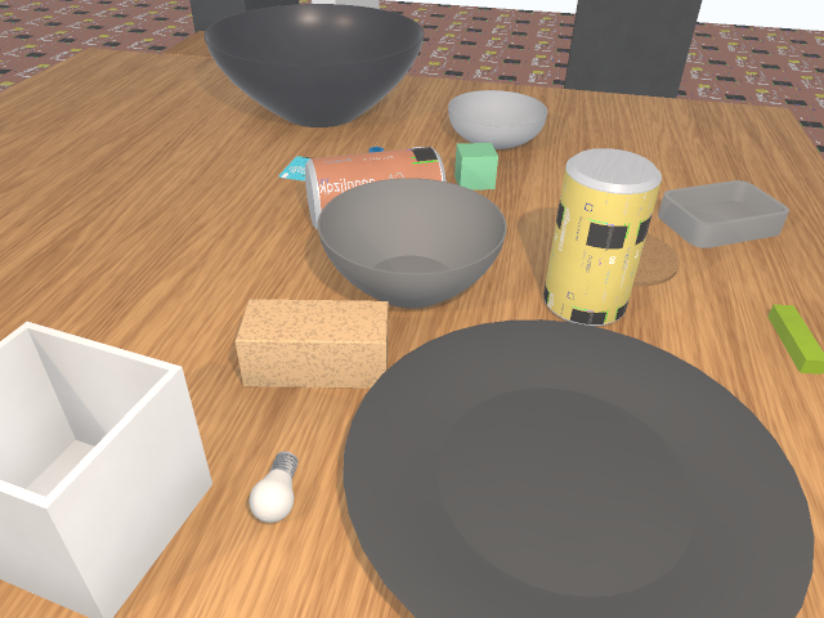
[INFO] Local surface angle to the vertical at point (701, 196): 0 degrees
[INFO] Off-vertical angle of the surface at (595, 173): 88 degrees
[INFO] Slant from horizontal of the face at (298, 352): 90 degrees
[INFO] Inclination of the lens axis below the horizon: 38 degrees
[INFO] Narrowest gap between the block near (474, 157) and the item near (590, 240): 17.2cm
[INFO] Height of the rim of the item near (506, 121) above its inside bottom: 4.0cm
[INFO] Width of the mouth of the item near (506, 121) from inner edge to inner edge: 11.2cm
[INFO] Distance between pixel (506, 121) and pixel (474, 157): 17.1cm
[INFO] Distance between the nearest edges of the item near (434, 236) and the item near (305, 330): 1.2cm
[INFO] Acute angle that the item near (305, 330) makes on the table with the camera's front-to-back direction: 89 degrees
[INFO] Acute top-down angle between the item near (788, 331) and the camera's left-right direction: 86 degrees
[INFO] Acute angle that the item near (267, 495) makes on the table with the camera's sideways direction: 81 degrees
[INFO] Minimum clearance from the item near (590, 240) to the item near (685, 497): 2.1cm
